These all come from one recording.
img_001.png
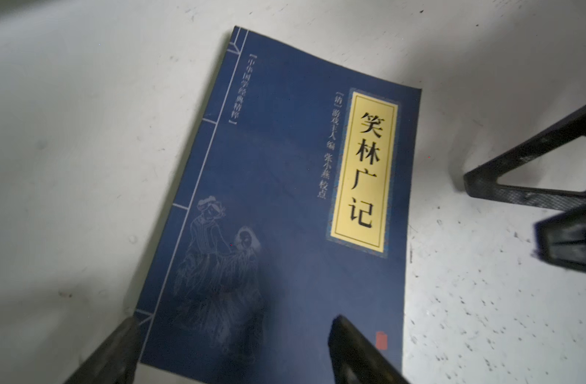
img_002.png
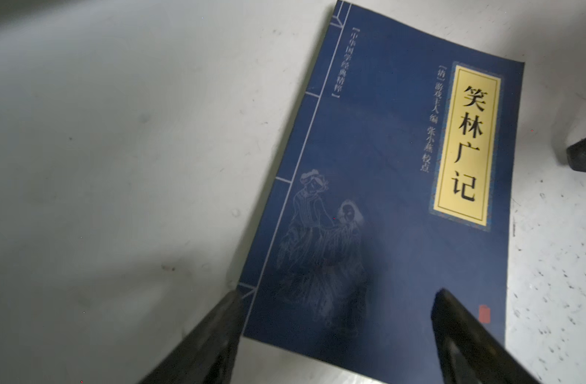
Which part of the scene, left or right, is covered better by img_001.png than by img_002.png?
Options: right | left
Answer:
right
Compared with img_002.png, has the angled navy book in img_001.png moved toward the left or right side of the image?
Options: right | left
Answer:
left
